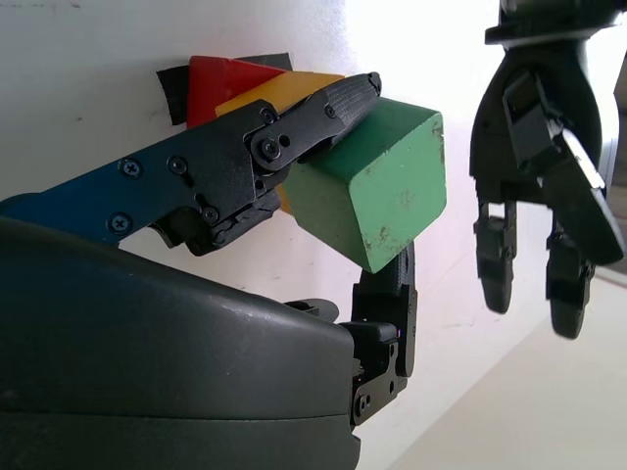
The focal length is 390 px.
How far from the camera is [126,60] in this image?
0.655ft

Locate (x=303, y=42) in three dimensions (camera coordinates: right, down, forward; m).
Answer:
(-0.013, -0.132, 0.261)

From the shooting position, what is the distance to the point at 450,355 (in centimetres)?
61.7

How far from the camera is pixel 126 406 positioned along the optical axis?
0.055 metres

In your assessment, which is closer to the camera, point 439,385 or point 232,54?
point 232,54

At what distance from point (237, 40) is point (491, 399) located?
2.375 ft

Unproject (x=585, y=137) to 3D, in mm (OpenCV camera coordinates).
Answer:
(163, -61, 236)

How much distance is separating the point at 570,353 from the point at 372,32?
739mm

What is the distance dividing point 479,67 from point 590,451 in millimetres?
608

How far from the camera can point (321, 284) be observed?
0.367 meters

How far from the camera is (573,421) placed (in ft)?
2.095

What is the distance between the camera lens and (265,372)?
72 mm

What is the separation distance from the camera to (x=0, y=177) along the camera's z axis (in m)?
0.185

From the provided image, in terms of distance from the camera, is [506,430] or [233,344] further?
[506,430]

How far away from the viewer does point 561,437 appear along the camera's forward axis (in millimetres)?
622

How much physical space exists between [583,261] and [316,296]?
0.711ft

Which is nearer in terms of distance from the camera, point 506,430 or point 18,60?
point 18,60

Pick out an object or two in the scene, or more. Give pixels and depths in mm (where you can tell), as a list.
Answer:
- yellow block (295,89): 175 mm
- green block (381,186)
